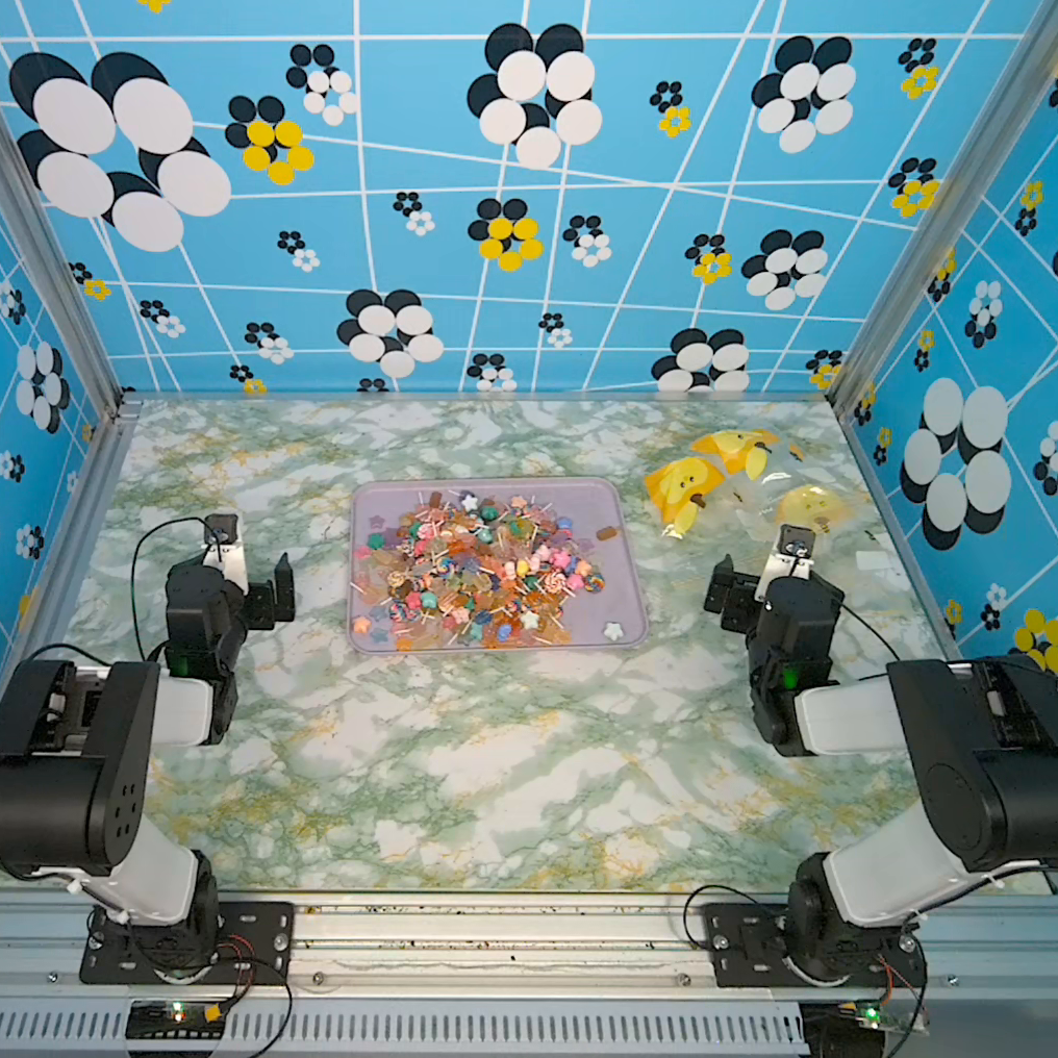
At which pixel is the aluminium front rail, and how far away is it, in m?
(367, 978), 0.741 m
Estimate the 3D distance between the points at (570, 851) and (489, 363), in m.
0.712
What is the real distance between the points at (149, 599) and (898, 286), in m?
1.112
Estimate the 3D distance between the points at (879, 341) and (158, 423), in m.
1.102
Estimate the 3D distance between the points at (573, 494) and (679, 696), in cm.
31.6
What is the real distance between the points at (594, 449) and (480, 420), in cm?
18.1
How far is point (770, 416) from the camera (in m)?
1.204
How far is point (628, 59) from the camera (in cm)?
87.5
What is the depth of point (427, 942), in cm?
76.8
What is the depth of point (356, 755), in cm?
87.5
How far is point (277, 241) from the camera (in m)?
1.057
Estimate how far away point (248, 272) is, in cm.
109.6
